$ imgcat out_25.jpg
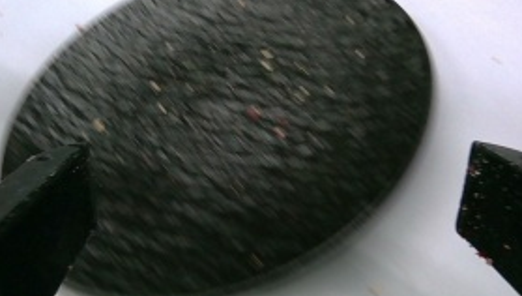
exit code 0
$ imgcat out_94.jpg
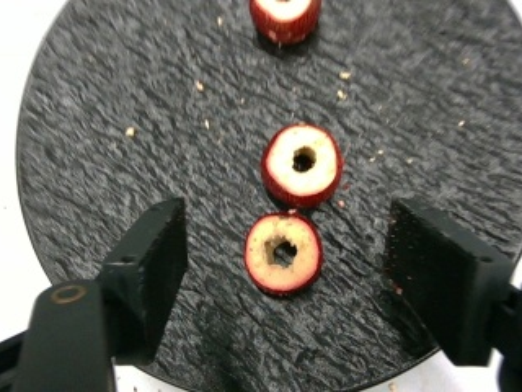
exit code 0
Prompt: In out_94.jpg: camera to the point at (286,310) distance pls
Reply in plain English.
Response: I'd estimate 13.4 cm.

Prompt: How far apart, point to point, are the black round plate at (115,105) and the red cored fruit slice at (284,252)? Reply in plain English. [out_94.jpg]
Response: My estimate is 9.9 cm.

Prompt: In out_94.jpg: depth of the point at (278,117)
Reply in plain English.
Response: Roughly 15.3 cm.

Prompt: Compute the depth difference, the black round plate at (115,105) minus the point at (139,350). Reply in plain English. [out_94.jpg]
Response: Around 8.8 cm deeper.

